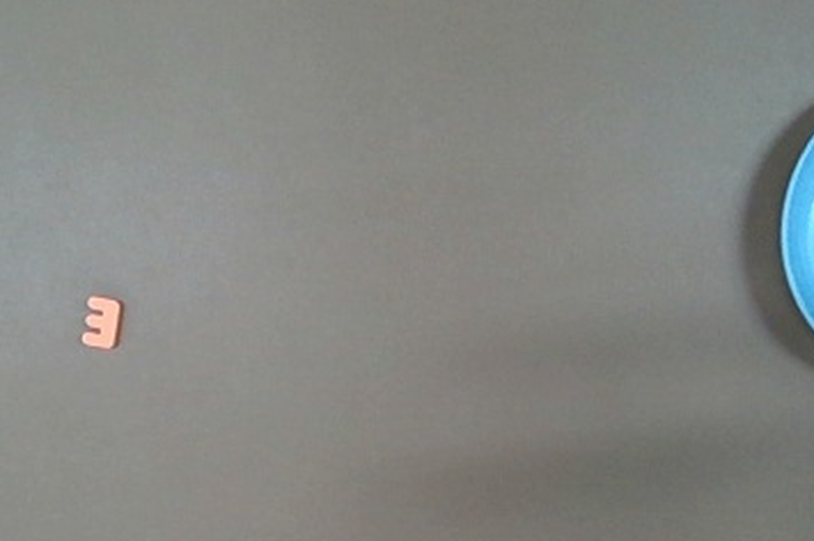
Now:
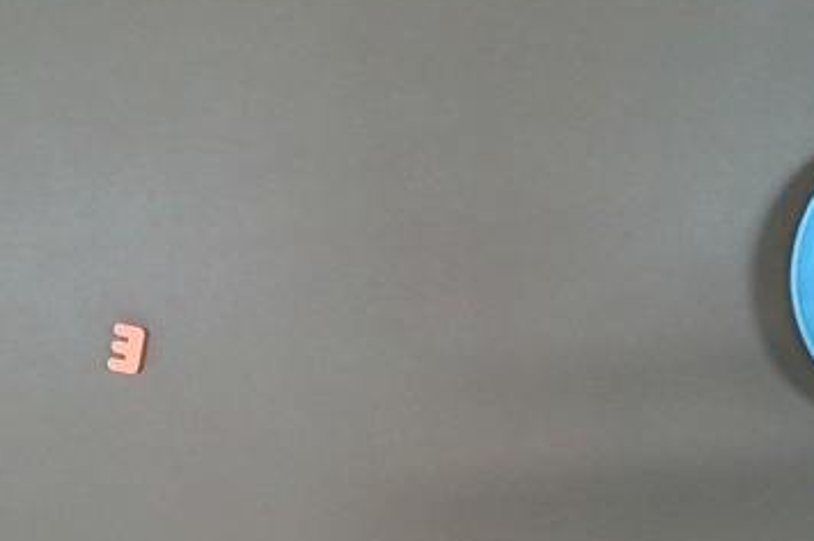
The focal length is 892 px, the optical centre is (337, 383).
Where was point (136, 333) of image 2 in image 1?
[111, 306]
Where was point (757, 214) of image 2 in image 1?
[747, 171]
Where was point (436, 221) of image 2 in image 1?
[417, 184]
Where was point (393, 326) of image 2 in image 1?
[375, 294]
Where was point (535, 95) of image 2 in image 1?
[516, 52]
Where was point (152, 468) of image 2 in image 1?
[132, 445]
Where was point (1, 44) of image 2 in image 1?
out of view
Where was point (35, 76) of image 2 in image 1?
out of view
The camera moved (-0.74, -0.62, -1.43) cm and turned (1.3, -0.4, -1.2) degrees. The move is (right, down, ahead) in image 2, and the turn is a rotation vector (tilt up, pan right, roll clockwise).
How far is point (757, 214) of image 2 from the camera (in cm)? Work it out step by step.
In image 1: (747, 171)
Lens distortion: small
With the camera's turn undone = (747, 171) rotated by (-1.3, 0.4, 1.2) degrees = (757, 200)
Shift in y = 200 - 214 = -14 px
Pixels from centre = 200 - 383 = -183 px
Depth = (focal length · move down - pixels from centre · move ahead) / shift = (892 · (-0.62) - (-183) · (-1.43)) / (-14) = (-553.04 - 261.69) / (-14) = -814.73 / (-14) = 58.2 cm
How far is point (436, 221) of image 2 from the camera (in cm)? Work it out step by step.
In image 1: (417, 184)
Lens distortion: small
With the camera's turn undone = (417, 184) rotated by (-1.3, 0.4, 1.2) degrees = (427, 207)
Shift in y = 207 - 221 = -14 px
Pixels from centre = 207 - 383 = -176 px
Depth = (focal length · move down - pixels from centre · move ahead) / shift = (892 · (-0.62) - (-176) · (-1.43)) / (-14) = (-553.04 - 251.68) / (-14) = -804.72 / (-14) = 57.5 cm
